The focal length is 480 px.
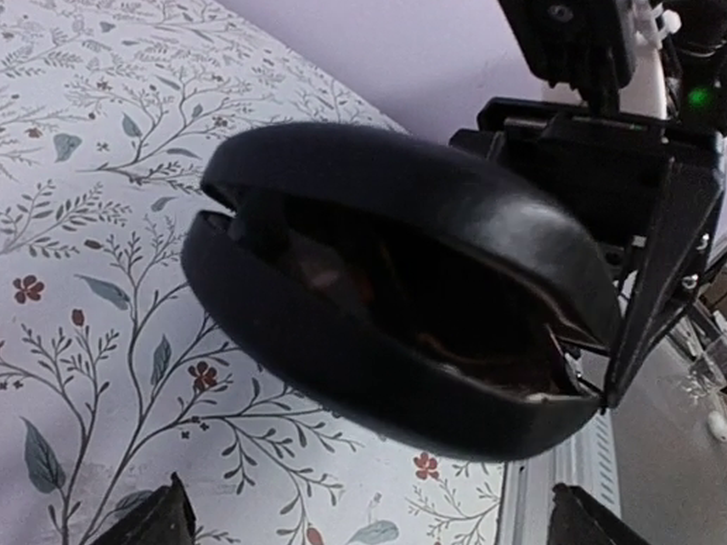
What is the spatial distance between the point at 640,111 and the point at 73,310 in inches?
10.46

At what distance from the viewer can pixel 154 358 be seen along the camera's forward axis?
0.683 feet

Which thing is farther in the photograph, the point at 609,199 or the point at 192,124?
the point at 192,124

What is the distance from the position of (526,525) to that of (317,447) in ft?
0.480

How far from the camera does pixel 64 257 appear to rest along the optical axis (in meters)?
0.213

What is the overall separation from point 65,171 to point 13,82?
0.111 metres

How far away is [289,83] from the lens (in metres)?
0.532

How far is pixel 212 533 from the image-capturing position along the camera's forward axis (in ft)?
0.547

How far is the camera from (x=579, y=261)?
0.079m

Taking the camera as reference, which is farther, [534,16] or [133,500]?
[133,500]

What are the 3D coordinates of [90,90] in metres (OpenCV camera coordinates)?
(-0.212, -0.141, 0.315)

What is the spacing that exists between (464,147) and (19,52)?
0.363m

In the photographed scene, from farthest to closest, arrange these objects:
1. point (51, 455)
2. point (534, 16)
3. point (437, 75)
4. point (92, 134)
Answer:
point (437, 75), point (92, 134), point (51, 455), point (534, 16)

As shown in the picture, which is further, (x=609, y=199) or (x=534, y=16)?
(x=609, y=199)

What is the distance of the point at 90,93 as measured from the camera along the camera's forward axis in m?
0.312

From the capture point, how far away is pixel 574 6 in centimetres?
10.5

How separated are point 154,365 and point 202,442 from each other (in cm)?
4.3

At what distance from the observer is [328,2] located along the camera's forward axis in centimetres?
62.1

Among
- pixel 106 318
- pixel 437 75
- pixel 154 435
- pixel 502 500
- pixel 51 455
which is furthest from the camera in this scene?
pixel 437 75

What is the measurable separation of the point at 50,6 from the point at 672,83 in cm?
53.5

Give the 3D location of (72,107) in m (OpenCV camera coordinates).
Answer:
(-0.211, -0.119, 0.290)

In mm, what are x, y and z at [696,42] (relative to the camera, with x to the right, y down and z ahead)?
(148, -102, 161)

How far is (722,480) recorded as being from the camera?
1.562ft
